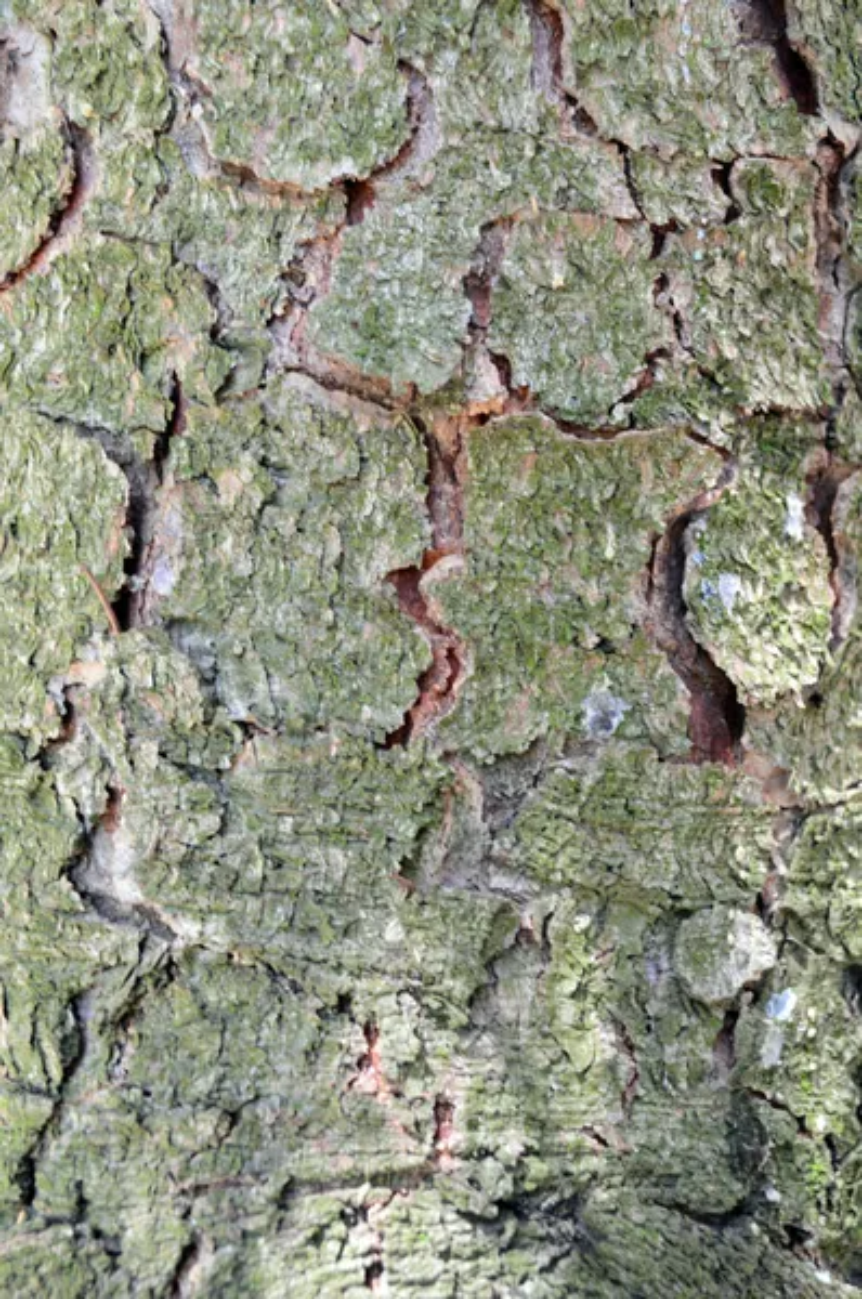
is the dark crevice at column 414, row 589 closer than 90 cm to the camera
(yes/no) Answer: Yes
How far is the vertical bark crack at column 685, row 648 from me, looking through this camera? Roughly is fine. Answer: 40 cm
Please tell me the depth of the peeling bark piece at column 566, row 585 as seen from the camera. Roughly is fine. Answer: 39 cm
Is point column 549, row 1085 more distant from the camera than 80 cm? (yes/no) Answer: No
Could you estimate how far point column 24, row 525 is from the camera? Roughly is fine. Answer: 39 cm
